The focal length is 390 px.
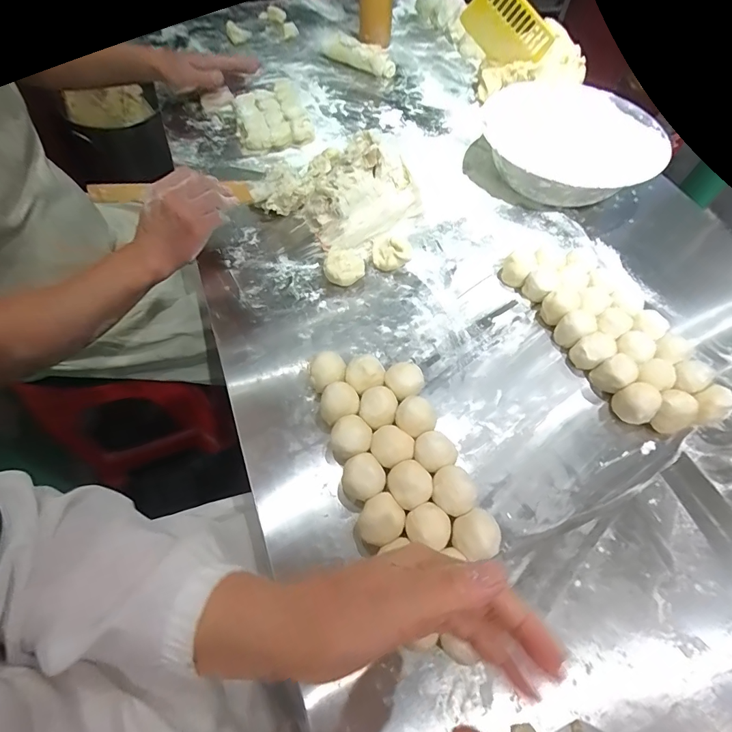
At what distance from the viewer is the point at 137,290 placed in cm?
50.2

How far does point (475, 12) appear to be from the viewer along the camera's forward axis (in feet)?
2.352

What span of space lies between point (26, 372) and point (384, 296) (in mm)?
437

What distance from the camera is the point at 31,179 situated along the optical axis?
61.9 centimetres

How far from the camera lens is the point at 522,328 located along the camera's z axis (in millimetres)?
523

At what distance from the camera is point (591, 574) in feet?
1.255

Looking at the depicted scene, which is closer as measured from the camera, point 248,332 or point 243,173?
point 248,332

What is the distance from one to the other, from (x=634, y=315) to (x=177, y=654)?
0.570 m

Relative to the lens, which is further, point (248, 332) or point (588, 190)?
point (588, 190)

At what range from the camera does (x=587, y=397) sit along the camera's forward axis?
478mm

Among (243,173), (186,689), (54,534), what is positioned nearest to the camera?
(54,534)

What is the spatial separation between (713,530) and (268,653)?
45.9 centimetres

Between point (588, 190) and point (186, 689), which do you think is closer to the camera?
point (186, 689)

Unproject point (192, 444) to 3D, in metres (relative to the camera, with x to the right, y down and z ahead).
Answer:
(-0.490, 0.221, 1.115)

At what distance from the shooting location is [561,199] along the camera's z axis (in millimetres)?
607

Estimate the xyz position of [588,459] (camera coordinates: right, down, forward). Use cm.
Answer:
(24.8, 10.4, 43.8)

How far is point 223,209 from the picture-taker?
0.562 metres

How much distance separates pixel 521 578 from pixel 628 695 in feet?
0.379

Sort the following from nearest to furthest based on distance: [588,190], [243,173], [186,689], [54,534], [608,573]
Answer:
1. [54,534]
2. [186,689]
3. [608,573]
4. [588,190]
5. [243,173]

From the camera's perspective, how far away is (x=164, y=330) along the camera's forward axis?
28.62 inches

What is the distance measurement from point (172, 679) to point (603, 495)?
0.434 metres

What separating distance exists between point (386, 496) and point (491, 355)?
0.762ft

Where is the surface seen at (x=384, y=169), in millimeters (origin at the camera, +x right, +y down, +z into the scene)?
(27, -287, 574)
